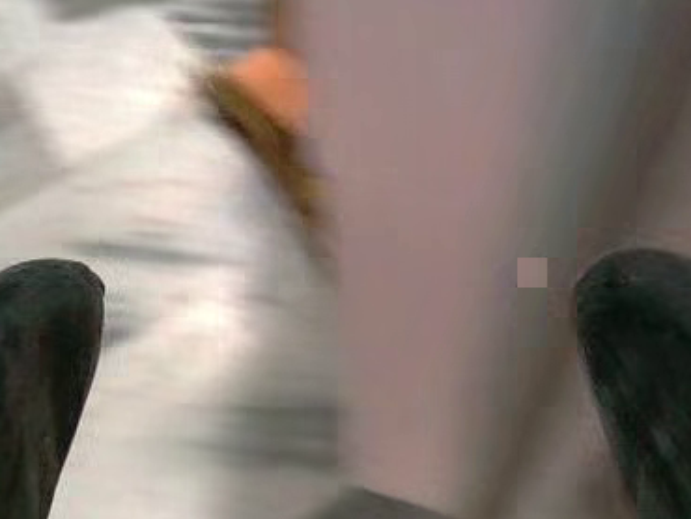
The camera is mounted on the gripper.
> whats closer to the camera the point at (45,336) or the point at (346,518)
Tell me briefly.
Looks like the point at (45,336).
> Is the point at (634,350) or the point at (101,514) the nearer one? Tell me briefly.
The nearer one is the point at (634,350).
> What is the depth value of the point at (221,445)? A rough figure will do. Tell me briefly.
87 cm.
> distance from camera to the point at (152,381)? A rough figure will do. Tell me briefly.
The point at (152,381) sits about 91 cm away.
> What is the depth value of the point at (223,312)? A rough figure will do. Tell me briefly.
Around 96 cm.
